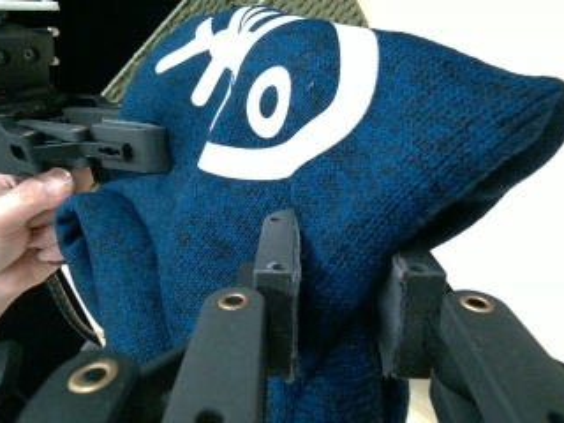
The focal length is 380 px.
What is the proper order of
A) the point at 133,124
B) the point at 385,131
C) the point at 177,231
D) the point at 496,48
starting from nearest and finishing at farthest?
the point at 385,131 < the point at 177,231 < the point at 133,124 < the point at 496,48

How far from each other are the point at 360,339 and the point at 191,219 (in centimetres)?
7.7

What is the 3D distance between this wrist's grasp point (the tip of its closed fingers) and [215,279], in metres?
0.038

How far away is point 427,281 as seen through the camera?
70mm

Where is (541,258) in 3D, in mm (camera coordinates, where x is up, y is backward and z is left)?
(-28, -222, -155)

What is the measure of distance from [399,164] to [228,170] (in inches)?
2.60

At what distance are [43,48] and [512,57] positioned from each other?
35.2 centimetres

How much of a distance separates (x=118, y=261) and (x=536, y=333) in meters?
0.220

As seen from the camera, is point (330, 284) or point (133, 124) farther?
point (133, 124)

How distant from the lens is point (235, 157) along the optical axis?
0.417 feet

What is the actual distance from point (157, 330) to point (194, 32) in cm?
14.8

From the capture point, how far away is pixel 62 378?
53mm

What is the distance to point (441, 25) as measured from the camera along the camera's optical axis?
1.290ft

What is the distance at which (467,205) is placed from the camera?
0.085m

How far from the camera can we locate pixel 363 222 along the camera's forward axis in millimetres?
79

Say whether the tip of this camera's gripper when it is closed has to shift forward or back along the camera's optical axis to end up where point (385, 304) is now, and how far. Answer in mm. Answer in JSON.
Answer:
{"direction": "back", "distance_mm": 32}

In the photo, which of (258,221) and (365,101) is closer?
(365,101)

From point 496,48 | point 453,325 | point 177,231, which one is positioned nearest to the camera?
point 453,325

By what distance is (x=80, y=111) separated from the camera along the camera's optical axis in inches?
9.36

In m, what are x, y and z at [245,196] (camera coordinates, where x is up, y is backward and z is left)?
(0.005, -0.116, 0.011)

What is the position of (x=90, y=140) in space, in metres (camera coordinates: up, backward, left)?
(0.038, -0.205, 0.101)

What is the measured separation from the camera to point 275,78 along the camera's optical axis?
11.8 centimetres

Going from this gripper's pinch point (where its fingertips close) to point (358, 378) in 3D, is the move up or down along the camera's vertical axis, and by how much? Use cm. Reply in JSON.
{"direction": "down", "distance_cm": 3.0}

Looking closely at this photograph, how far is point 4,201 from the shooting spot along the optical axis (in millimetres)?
219

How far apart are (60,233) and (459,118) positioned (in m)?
0.202

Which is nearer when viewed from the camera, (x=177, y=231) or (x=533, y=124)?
(x=533, y=124)

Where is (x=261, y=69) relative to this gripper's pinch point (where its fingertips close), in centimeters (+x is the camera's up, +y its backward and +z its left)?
(5.4, -1.5, 1.9)
